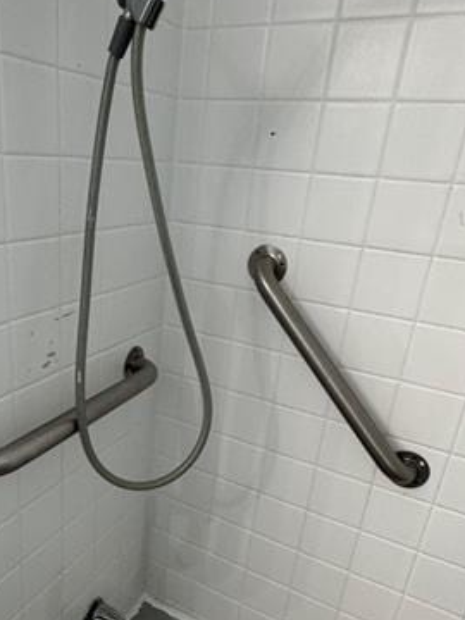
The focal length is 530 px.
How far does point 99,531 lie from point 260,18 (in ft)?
2.78

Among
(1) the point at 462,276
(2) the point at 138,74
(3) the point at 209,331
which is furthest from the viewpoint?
(3) the point at 209,331

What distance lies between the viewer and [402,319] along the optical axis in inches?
32.1

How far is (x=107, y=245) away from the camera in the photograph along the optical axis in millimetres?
786

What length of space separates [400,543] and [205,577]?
412mm

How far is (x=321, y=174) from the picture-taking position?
0.83 metres

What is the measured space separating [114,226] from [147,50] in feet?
0.80

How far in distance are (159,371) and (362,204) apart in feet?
1.48

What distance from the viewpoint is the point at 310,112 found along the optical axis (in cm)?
82

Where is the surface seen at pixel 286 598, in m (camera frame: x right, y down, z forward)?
(0.10, 0.56, 0.98)

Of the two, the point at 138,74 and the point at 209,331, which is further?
the point at 209,331

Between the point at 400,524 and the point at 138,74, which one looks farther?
the point at 400,524

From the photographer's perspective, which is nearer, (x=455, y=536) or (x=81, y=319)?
(x=81, y=319)

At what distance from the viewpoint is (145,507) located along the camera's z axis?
106cm

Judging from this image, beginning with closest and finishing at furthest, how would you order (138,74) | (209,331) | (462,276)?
(138,74)
(462,276)
(209,331)

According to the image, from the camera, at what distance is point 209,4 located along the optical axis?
2.81ft

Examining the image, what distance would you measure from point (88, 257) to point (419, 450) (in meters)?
0.57

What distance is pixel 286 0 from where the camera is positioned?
2.66ft

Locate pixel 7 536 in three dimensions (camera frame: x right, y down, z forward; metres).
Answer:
(-0.31, 0.31, 0.66)

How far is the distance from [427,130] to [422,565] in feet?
2.13

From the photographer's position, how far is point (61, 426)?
2.17 ft

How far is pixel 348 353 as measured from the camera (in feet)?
2.79

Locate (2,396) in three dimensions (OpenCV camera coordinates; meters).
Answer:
(-0.29, 0.11, 0.63)
